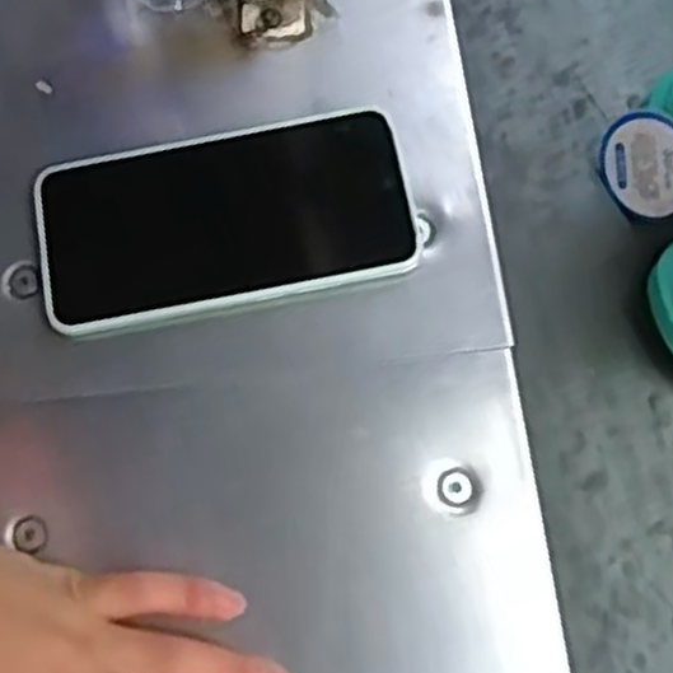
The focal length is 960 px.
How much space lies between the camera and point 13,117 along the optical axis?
422 millimetres

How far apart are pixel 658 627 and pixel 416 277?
16.9 centimetres

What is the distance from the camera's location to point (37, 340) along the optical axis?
0.409 meters

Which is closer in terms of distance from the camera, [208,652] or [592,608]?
[208,652]

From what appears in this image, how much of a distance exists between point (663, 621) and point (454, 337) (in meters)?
0.139

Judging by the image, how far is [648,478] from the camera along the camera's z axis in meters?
0.426

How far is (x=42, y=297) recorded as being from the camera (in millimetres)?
409

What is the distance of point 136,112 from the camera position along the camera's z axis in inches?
16.59

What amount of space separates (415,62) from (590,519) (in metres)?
0.212

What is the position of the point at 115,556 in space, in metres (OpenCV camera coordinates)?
(-0.090, 0.087, 0.401)

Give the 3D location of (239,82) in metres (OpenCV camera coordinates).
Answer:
(-0.045, -0.118, 0.428)

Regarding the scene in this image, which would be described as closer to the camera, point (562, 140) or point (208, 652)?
point (208, 652)

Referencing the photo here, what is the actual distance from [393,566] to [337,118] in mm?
188

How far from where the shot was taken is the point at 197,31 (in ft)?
1.423

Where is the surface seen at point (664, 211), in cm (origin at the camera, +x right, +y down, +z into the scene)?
(14.4, -5.6, 42.8)

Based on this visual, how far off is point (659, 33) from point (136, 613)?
1.151 feet

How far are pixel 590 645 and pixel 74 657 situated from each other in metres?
0.202

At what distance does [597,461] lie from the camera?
0.424 meters

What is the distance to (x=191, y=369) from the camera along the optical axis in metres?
0.412

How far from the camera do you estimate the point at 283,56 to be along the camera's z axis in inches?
17.03

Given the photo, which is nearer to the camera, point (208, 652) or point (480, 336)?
point (208, 652)
